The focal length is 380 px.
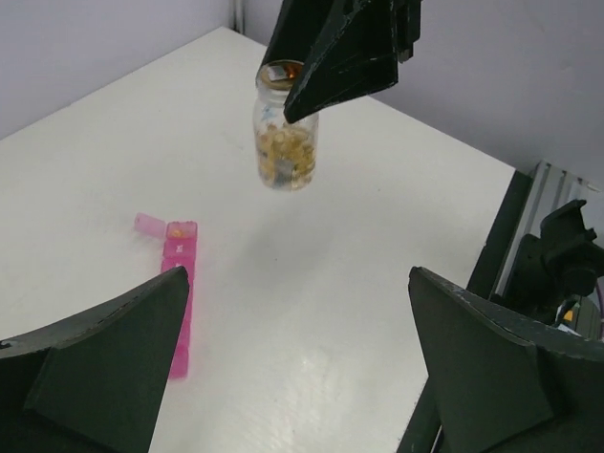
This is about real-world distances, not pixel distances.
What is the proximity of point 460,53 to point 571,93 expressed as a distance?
19.4 cm

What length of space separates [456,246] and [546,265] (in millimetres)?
132

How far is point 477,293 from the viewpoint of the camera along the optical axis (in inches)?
20.54

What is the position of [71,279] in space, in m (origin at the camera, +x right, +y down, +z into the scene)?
(-0.282, 0.065, 0.453)

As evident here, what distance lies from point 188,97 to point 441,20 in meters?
0.469

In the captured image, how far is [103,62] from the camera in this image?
0.662m

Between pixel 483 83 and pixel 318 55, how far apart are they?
1.891 feet

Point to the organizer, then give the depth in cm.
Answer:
[180,253], 46.8 cm

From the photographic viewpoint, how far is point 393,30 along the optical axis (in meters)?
0.230

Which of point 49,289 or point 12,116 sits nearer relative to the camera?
point 49,289

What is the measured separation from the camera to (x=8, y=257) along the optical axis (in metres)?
0.459

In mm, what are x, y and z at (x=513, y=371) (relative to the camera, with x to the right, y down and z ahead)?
(43, 29, 75)

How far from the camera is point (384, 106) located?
74.9cm

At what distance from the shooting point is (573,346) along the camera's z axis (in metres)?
0.072

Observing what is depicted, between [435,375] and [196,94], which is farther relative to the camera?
[196,94]

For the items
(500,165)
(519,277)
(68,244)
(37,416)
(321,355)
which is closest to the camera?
(37,416)

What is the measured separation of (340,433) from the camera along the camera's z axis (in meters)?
0.391

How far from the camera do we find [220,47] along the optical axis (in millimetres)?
801
